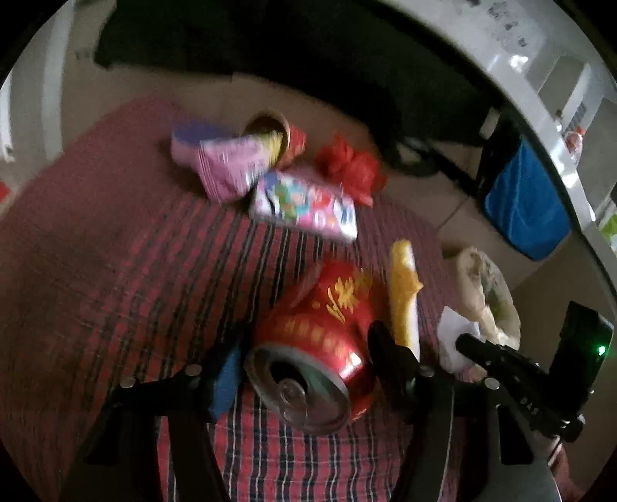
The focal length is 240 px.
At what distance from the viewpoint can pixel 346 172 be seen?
0.818 ft

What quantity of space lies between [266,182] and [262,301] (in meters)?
0.116

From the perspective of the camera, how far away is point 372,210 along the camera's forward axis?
0.331m

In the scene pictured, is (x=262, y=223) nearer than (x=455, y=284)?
Yes

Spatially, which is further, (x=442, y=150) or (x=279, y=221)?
(x=442, y=150)

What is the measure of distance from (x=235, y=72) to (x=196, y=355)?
0.352 m

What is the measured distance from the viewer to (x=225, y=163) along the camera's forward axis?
0.186 meters

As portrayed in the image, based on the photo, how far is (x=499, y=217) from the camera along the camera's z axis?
0.346m

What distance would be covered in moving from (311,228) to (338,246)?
36mm

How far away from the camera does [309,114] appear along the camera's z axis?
0.297 metres

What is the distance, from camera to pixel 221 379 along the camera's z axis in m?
0.071

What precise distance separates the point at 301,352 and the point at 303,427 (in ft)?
0.150

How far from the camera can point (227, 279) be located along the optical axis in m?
0.170

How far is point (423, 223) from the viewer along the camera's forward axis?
0.387 metres

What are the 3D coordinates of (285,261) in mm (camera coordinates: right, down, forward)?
(-20, 1, 206)

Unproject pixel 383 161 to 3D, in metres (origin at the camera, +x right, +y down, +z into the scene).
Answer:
(0.116, -0.154, 0.336)

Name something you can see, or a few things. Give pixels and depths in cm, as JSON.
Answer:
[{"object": "red plastic bag", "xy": [351, 170], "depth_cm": 24.9}, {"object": "dented red drink can", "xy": [320, 340], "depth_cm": 8.6}, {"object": "red plaid cloth", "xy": [116, 278], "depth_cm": 12.7}, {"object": "pink wrapper", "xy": [228, 166], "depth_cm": 18.8}, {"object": "red paper cup", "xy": [285, 135], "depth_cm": 22.8}, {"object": "colourful tissue pack", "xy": [305, 205], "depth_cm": 22.8}]

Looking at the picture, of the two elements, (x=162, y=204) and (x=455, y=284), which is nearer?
(x=162, y=204)
